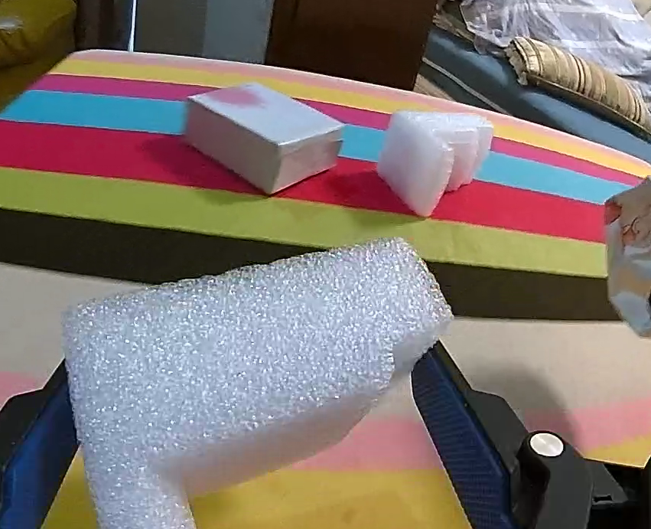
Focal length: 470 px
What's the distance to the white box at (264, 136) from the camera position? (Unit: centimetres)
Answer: Maybe 27.1 centimetres.
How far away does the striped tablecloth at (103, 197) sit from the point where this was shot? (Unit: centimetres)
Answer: Looks like 25.1 centimetres.
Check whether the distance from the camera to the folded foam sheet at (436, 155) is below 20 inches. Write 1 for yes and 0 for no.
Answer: 1
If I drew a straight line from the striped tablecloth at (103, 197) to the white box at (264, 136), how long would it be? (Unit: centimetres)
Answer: Close to 10.2 centimetres.
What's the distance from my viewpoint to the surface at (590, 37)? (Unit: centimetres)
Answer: I'd estimate 157.9 centimetres.
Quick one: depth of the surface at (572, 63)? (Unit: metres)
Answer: Its depth is about 1.265 metres.
